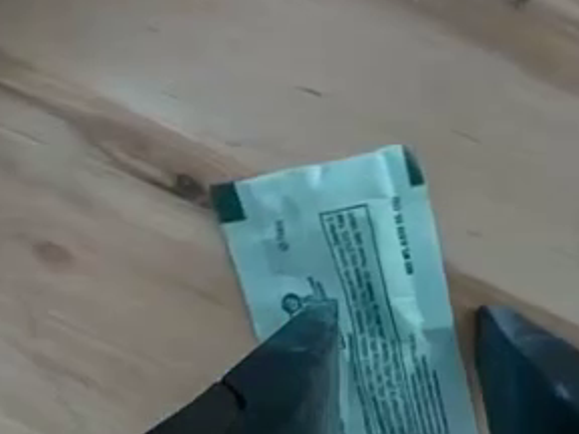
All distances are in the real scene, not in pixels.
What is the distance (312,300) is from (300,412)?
0.111ft

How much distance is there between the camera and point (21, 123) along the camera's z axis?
0.365 ft

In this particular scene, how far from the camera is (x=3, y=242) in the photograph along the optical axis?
118 mm

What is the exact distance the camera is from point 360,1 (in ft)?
0.30

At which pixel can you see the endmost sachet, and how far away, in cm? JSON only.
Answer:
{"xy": [344, 266], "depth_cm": 10.3}

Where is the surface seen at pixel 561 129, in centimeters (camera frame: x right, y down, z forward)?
(3.9, -1.3, 9.0)

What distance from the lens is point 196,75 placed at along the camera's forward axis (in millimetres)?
102

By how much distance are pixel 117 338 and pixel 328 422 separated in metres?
0.04

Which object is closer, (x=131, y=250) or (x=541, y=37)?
(x=541, y=37)

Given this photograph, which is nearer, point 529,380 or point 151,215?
point 529,380

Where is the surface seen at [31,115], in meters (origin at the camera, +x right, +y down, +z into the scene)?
(-0.041, -0.016, 0.110)

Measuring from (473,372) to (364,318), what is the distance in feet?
0.07

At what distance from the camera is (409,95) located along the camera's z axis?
0.09m

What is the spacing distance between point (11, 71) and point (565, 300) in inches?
3.73

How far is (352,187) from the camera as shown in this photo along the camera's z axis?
3.92 inches

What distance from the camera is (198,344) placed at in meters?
0.11

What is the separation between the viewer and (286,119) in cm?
10.0
